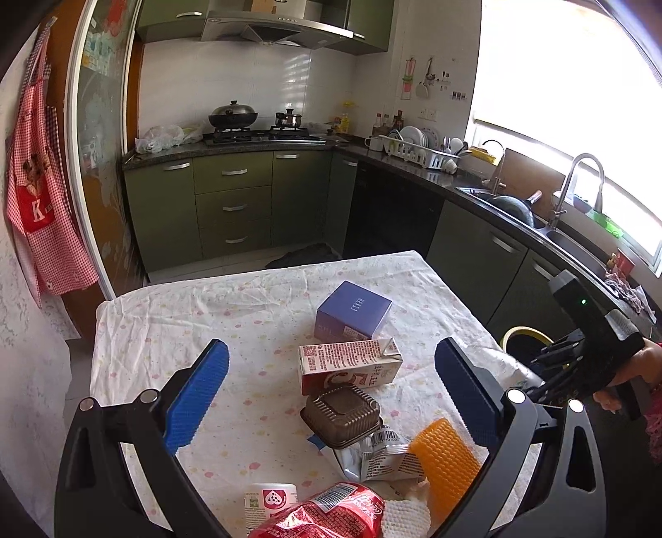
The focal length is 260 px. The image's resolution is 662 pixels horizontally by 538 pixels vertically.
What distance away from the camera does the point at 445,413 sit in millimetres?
263

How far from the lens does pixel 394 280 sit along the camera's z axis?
0.471 m

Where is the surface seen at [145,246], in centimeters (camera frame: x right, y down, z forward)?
(-109.7, -15.9, 123.6)

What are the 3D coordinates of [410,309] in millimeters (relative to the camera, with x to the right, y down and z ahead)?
(141, 62, 419)

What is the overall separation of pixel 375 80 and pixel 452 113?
2.404ft

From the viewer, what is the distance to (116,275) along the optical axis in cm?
82.9

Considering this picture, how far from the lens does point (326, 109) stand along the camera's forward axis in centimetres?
184.0

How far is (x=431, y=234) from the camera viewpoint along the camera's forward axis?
1.047 meters

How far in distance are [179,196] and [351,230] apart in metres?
1.054

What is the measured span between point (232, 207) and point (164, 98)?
1007 mm

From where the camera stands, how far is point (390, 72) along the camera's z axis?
1439 millimetres

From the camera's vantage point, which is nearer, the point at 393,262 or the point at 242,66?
the point at 393,262

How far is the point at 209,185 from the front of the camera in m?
1.269

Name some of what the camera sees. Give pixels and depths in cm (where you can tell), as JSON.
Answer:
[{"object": "purple box", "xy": [352, 315], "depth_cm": 31.8}, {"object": "orange foam net", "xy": [445, 459]}, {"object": "brown plastic tray", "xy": [341, 414], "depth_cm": 21.4}, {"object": "red can", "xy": [331, 513]}, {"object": "silver wrapper", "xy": [372, 455], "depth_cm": 19.6}, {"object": "small white bottle", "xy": [269, 501]}]

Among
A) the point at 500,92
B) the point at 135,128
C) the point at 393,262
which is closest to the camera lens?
the point at 393,262

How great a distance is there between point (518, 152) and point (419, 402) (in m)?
1.493

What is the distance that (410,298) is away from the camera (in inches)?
17.47

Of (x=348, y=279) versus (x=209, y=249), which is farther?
(x=209, y=249)
